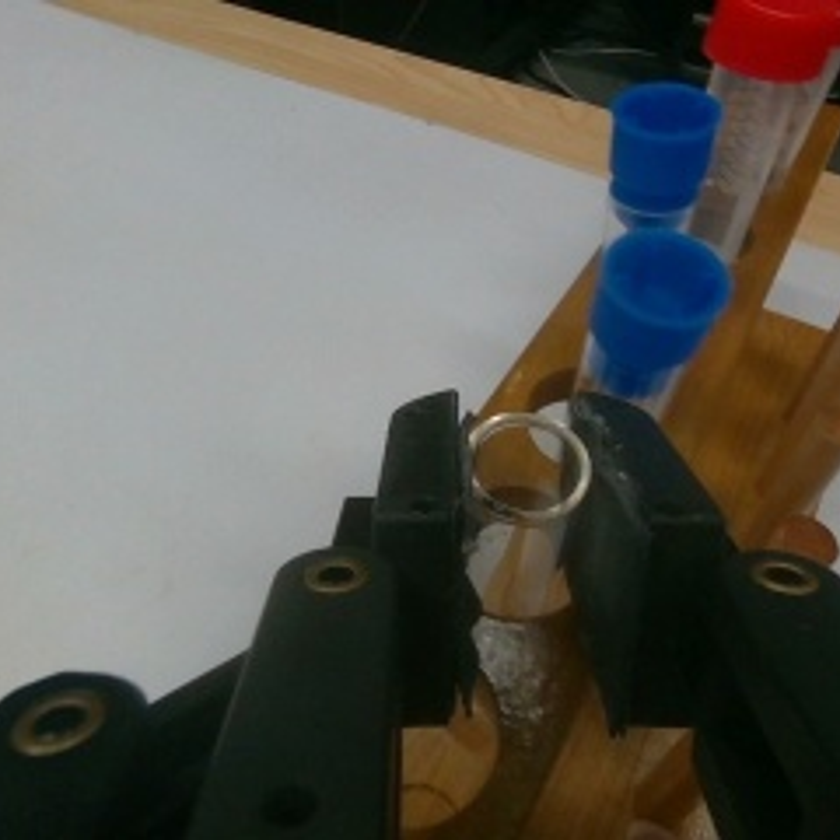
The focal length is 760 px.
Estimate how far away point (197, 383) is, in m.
0.251
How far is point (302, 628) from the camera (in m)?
0.064
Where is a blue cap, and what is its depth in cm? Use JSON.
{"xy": [666, 113], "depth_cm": 11.8}
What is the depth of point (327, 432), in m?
0.237
